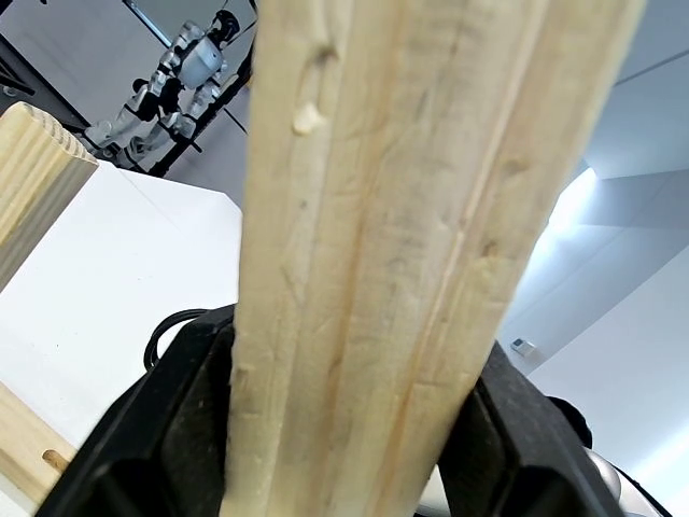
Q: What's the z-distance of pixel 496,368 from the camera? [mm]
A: 64 millimetres.
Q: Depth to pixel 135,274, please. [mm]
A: 514 millimetres.
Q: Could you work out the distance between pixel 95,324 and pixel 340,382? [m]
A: 0.443 metres.
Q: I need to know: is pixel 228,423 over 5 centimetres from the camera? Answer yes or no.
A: Yes.
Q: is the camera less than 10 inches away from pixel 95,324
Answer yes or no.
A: No.
